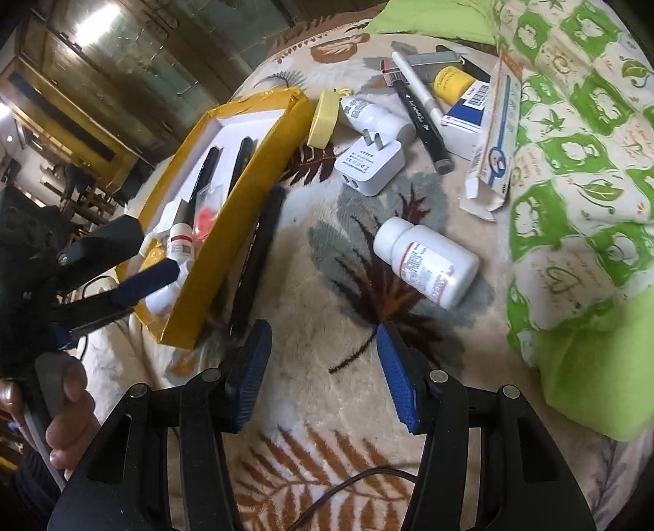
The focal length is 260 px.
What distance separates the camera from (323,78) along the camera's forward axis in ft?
1.002

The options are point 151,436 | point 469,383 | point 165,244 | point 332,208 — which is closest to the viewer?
point 151,436

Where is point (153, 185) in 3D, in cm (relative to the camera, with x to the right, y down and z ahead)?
(-154.0, -71.8, 183.7)

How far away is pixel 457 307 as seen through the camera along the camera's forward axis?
142mm

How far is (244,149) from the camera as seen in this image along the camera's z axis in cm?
29.3

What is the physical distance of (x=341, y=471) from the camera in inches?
5.21

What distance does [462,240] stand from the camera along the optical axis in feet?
0.508

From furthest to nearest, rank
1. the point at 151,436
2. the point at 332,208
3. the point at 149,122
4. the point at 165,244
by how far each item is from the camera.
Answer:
1. the point at 149,122
2. the point at 165,244
3. the point at 332,208
4. the point at 151,436

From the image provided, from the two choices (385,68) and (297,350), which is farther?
(385,68)

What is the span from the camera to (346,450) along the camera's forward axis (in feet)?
0.452

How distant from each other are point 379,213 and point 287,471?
0.211 metres

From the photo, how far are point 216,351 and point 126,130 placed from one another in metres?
2.609

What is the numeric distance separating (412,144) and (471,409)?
0.207 m

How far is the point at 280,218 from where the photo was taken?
0.767 ft

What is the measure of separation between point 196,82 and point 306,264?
1626 mm

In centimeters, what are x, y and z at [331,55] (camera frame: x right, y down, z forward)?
(1.0, -35.5, 32.9)

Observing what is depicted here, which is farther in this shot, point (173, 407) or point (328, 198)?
point (328, 198)

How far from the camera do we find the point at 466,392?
67 millimetres

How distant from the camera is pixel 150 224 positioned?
1.120 ft

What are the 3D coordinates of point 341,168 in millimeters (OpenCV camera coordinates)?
(12, -77, 195)

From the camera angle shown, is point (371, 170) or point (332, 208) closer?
point (371, 170)

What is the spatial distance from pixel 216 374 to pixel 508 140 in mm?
205

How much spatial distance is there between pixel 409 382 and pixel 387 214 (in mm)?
139
